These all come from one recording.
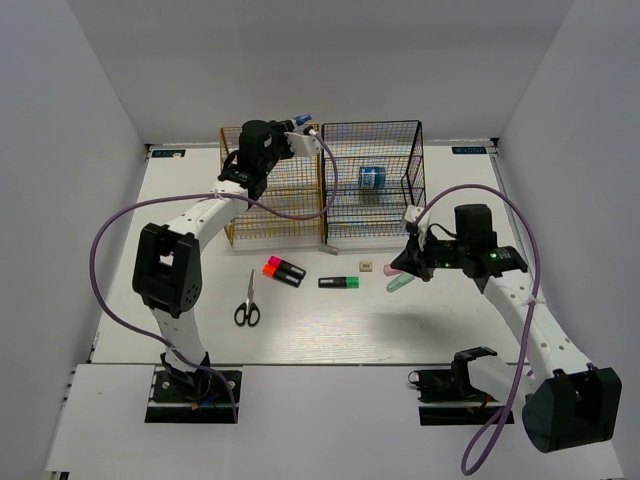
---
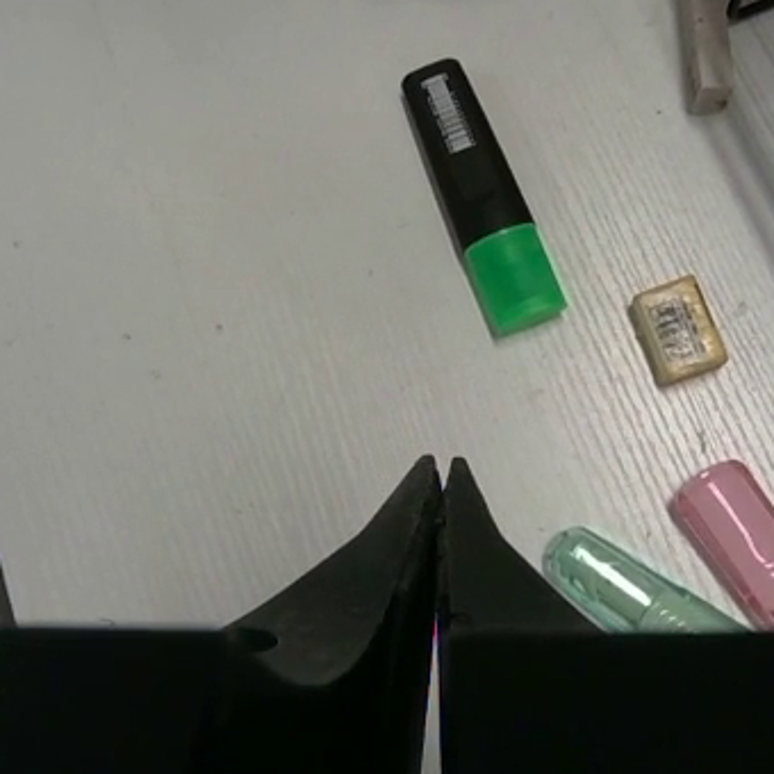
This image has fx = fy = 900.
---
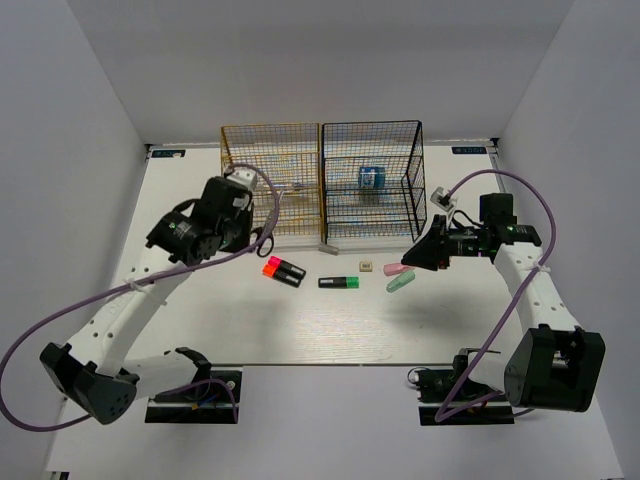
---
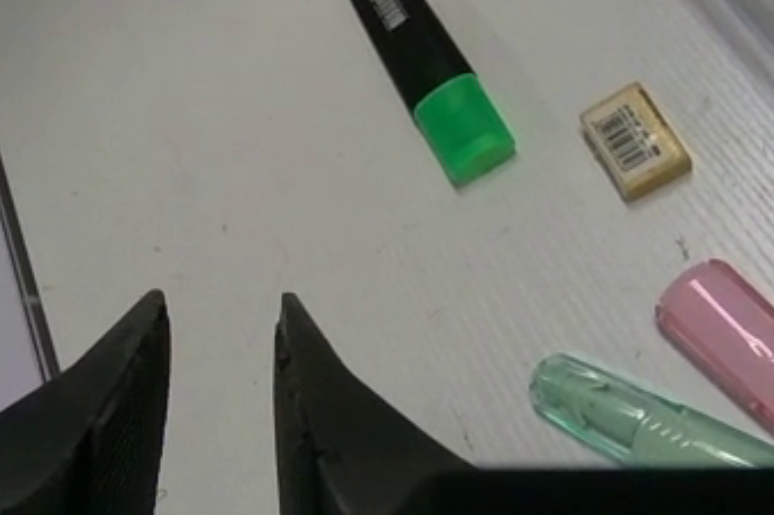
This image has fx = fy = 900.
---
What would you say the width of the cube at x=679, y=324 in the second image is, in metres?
0.025 m
